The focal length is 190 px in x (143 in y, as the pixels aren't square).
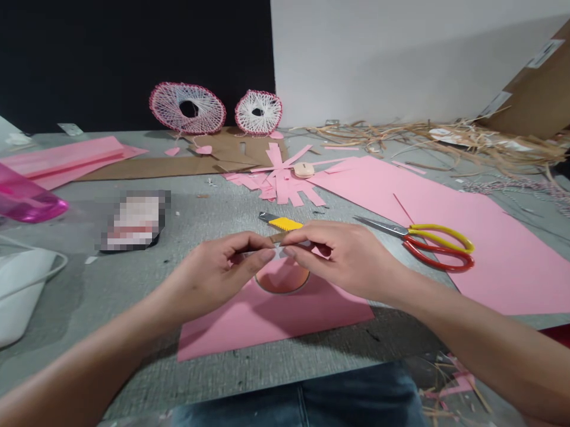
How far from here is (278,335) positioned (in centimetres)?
22.2

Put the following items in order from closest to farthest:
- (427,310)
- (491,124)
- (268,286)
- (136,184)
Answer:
1. (427,310)
2. (268,286)
3. (136,184)
4. (491,124)

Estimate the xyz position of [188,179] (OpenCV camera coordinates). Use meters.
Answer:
(-0.223, -0.106, 0.460)

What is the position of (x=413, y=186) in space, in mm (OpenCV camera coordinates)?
(312, -88, 427)

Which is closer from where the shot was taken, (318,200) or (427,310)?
(427,310)

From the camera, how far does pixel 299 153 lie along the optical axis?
0.55 meters

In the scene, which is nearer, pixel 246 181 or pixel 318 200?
pixel 318 200

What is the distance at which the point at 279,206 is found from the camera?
38.5 centimetres

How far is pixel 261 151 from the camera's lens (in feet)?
1.80

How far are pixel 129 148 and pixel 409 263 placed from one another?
2.610 feet

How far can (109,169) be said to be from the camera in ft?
1.62

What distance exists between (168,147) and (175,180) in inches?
8.50

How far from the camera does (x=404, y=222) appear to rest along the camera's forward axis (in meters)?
0.34

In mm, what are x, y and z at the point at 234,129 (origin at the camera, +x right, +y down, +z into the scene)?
(-173, -397, 678)

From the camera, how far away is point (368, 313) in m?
0.23

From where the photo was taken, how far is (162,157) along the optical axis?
54.2cm

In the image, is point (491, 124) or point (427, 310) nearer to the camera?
point (427, 310)

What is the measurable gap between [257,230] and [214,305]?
0.19m

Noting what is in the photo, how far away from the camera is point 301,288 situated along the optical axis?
257mm

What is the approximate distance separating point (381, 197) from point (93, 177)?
657mm

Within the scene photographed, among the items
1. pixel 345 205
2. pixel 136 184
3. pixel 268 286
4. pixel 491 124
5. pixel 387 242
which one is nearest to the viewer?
pixel 268 286

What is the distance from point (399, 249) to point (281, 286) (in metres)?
0.21

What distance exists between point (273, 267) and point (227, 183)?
11.18 inches
